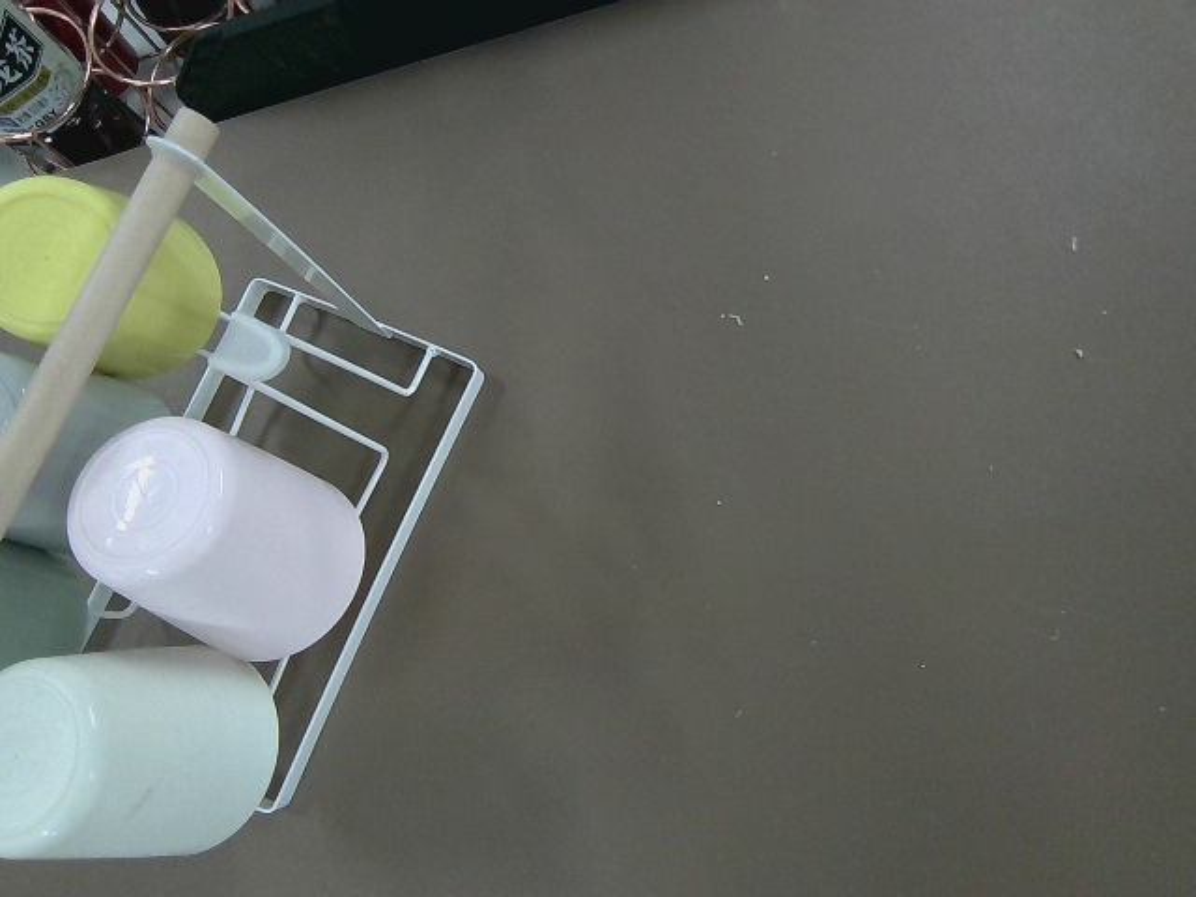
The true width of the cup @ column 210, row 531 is 6 cm.
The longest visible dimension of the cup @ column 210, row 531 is 10 cm.
